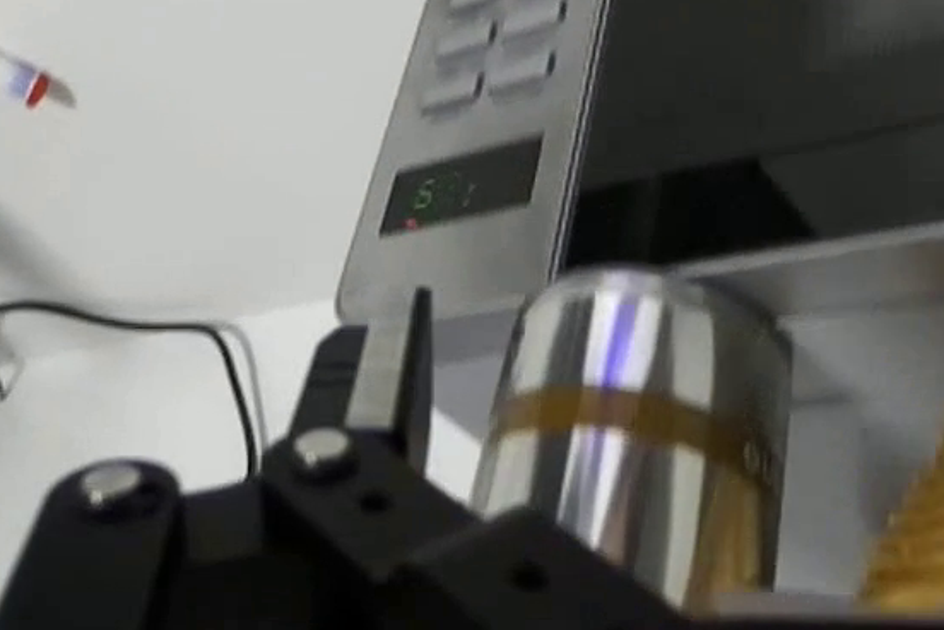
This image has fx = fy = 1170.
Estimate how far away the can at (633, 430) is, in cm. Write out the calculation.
Real size ≈ 6.8 cm
Endpoints: (496, 398), (782, 466)
Size in pixels = sqrt((782 - 496)^2 + (466 - 398)^2) = 294 px
Distance from the camera = focal length * real size / size in pixels = 1170 * 6.8 / 294 = 27.1 cm
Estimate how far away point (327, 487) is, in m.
0.114
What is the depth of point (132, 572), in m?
0.101
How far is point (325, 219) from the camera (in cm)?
79.5
